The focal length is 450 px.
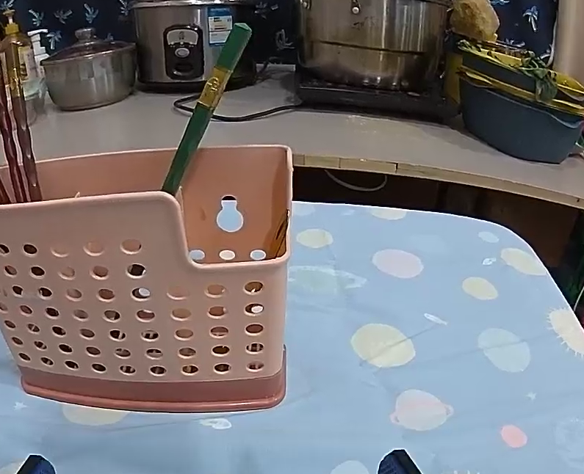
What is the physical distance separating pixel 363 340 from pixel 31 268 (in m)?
0.229

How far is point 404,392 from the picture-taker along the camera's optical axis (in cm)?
28.3

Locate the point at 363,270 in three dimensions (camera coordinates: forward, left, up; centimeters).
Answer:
(40.4, -6.4, -2.8)

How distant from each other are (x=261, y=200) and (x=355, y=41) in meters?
0.536

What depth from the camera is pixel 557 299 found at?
0.392 metres

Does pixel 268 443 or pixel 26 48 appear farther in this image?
pixel 26 48

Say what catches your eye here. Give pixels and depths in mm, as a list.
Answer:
- green chopstick (209, 105): 186 mm

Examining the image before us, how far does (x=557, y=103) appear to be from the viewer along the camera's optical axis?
58.3 cm

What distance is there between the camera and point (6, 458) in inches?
8.47

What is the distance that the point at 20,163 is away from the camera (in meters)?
0.243

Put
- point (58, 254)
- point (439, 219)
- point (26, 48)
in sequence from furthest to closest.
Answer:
point (26, 48)
point (439, 219)
point (58, 254)

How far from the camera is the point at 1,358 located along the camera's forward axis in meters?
0.289

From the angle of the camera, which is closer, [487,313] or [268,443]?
[268,443]

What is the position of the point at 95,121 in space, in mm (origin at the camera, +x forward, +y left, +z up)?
(703, 317, 208)

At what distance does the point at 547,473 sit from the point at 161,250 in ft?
0.870

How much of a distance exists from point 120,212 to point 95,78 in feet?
2.266

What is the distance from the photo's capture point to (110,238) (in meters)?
0.202

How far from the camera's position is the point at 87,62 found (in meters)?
0.732
